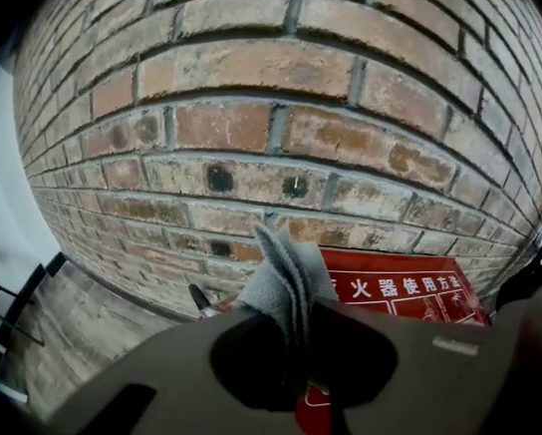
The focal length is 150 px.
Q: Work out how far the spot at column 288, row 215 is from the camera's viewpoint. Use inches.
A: 7 inches
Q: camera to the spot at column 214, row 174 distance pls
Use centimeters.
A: 17 centimeters
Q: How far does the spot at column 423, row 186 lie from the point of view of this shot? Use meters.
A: 0.13 meters
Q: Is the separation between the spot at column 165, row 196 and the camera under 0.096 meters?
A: no
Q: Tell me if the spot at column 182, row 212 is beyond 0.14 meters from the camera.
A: yes
